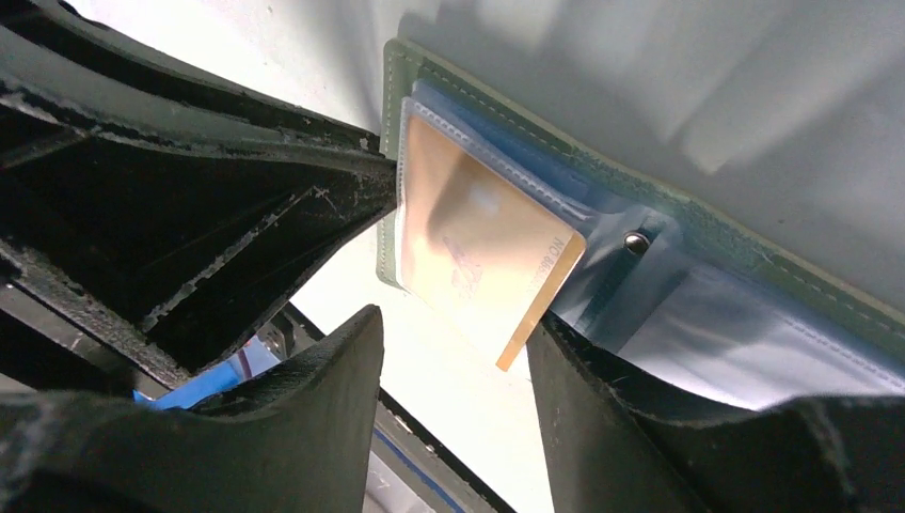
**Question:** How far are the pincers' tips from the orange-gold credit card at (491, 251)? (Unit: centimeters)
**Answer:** The orange-gold credit card at (491, 251) is 3.3 cm away.

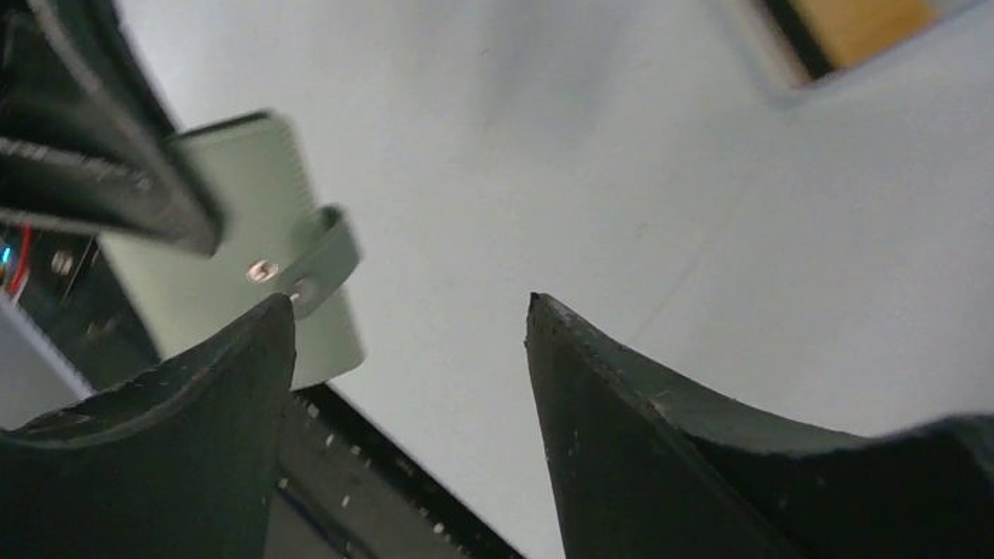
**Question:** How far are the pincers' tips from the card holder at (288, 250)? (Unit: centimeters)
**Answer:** The card holder at (288, 250) is 8.0 cm away.

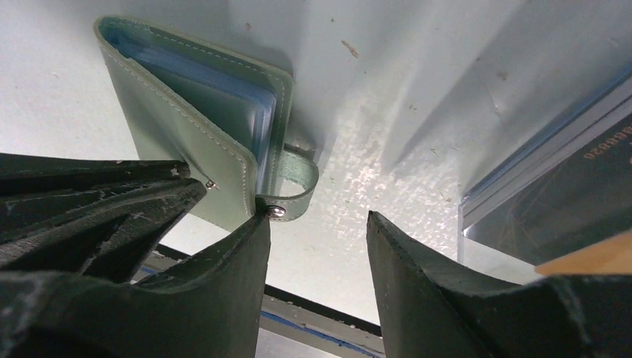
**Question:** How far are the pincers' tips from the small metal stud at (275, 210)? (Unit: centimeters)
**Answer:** The small metal stud at (275, 210) is 2.1 cm away.

